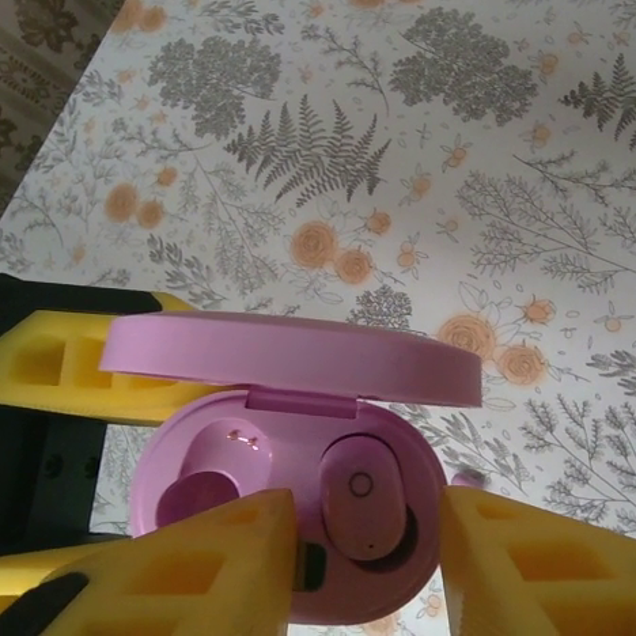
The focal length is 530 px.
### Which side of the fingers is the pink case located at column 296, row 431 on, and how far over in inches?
Just about 0.5 inches to the left.

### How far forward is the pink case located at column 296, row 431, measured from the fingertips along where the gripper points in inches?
Still 0.4 inches.

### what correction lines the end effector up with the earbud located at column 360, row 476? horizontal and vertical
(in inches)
Slide 0.0 inches to the left and 0.2 inches up.

